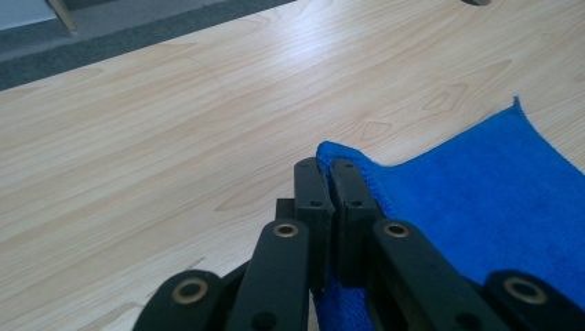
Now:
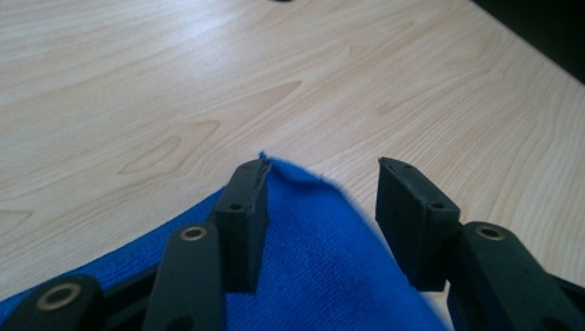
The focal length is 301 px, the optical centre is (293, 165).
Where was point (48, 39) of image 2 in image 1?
[359, 38]
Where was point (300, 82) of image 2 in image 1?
[510, 60]
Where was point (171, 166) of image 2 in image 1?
[448, 107]
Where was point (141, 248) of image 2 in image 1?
[452, 145]
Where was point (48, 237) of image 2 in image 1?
[403, 136]
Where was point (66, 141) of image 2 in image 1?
[391, 91]
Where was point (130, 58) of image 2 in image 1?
[403, 47]
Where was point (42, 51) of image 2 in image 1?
[359, 45]
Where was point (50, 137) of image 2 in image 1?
[383, 89]
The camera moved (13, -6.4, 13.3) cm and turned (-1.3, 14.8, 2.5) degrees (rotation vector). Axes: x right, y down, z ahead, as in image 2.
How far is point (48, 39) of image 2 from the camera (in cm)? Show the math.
In image 1: (359, 38)
Lens distortion: small
Corrected for the turn = (359, 38) rotated by (1.3, -14.8, -2.5) degrees = (275, 31)
Parallax in x = 275 - 48 = 227 px
Pixels from centre = 275 - 293 = -18 px
Depth = (focal length × move right - pixels from centre × move ahead) / parallax = (301 × 13 - (-18) × 13.3) / 227 = (3913 - (-239.4)) / 227 = 4152.4 / 227 = 18.3 cm
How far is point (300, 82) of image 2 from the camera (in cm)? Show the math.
In image 1: (510, 60)
Lens distortion: small
Corrected for the turn = (510, 60) rotated by (1.3, -14.8, -2.5) degrees = (406, 60)
Parallax in x = 406 - 300 = 106 px
Pixels from centre = 406 - 293 = 113 px
Depth = (focal length × move right - pixels from centre × move ahead) / parallax = (301 × 13 - 113 × 13.3) / 106 = (3913 - 1502.9) / 106 = 2410.1 / 106 = 22.7 cm
